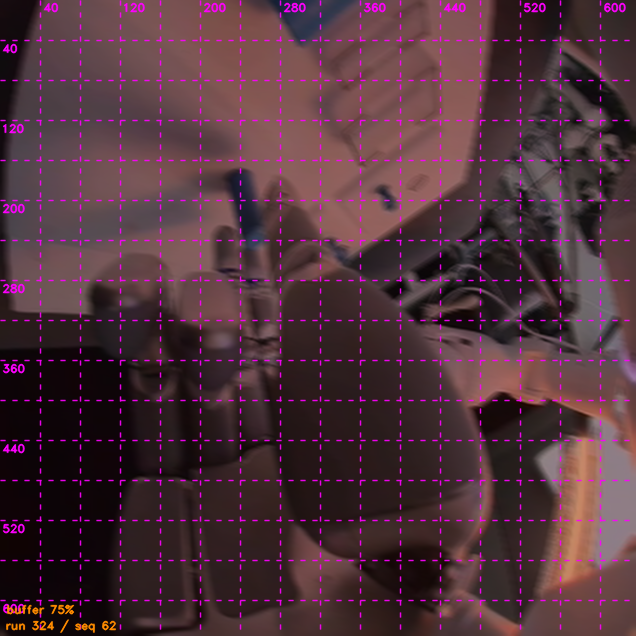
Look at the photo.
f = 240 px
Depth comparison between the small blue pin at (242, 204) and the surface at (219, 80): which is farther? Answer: the small blue pin at (242, 204)
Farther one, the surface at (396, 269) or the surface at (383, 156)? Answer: the surface at (396, 269)
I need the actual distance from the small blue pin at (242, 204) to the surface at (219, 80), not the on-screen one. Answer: 5.6 centimeters
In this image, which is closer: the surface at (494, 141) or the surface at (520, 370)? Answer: the surface at (494, 141)
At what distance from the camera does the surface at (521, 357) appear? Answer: 40.2 centimeters
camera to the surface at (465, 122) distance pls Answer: 17.9 centimeters
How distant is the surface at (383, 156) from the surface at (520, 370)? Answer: 47.6 centimeters
